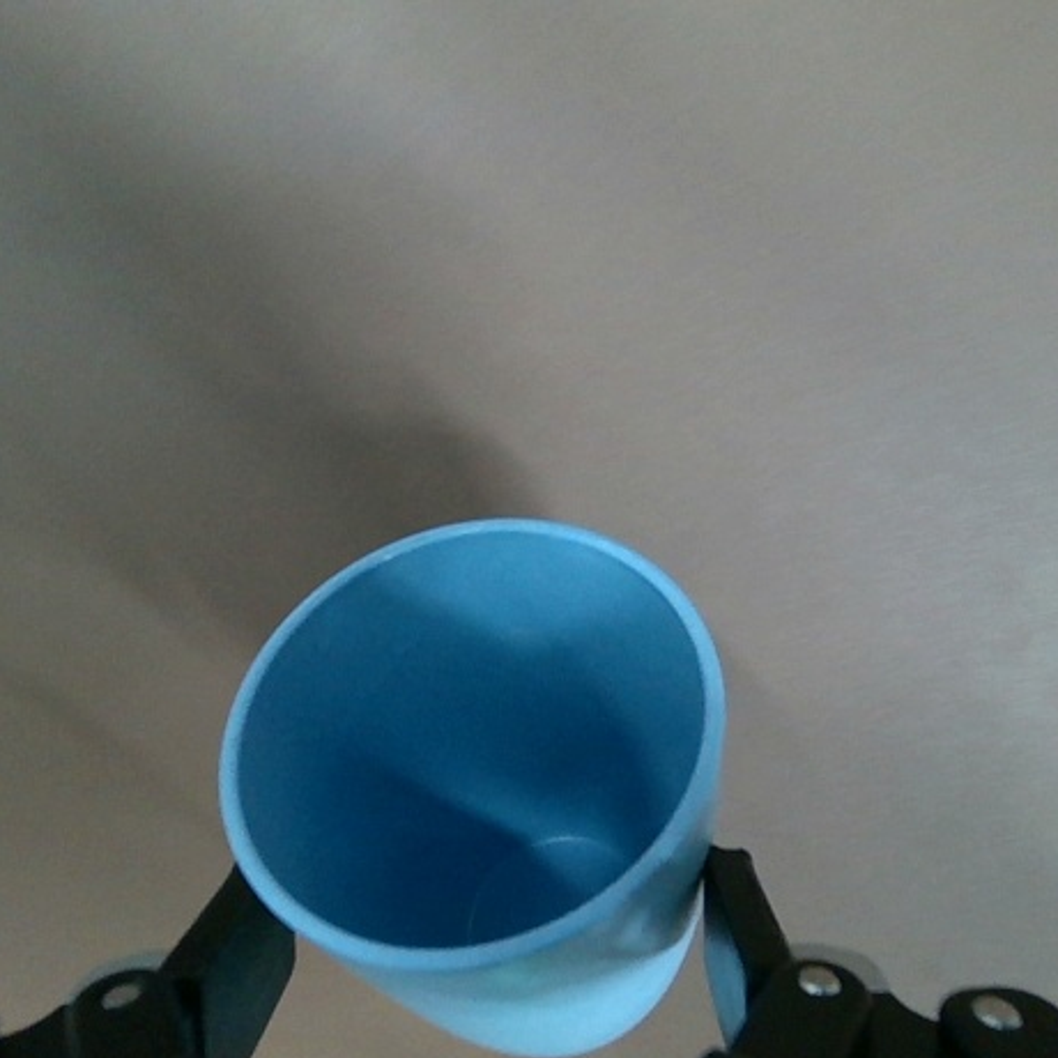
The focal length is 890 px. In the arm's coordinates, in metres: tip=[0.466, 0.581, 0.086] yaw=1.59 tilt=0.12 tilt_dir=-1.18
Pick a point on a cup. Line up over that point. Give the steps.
Cup: pixel (474, 734)
Spot straight below the gripper: (496, 879)
Offset right in the image ≈ -0.006 m
Offset up in the image ≈ 0.022 m
Image right, in the arm's axes = (cos(yaw), sin(yaw)) = (cos(1.59), sin(1.59)) = (-0.019, 1.000)
Image up, in the arm's axes = (-sin(yaw), cos(yaw)) = (-1.000, -0.019)
Move = offset right × image right + offset up × image up = -0.006 × (-0.019, 1.000) + 0.022 × (-1.000, -0.019) = (-0.022, -0.006) m
Target = tip + move = (0.466, 0.581) + (-0.022, -0.006) = (0.444, 0.575) m
Length of the move = √((-0.022)² + (-0.006)²) = 0.023 m
Lined up before moving (within 0.02 m)? 0.023 ≥ 0.02, so no
